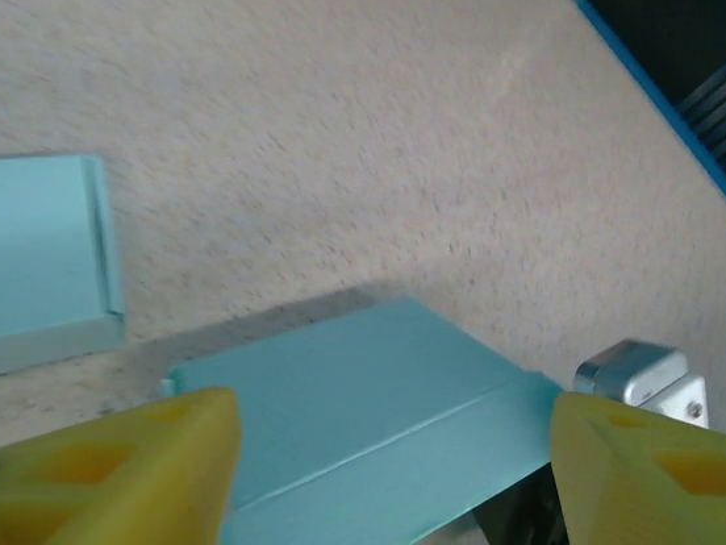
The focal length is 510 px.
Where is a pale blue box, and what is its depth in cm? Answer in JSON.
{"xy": [44, 281], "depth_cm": 24.8}
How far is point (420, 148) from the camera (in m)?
0.453
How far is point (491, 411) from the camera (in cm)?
21.6
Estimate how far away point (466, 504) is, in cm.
17.5
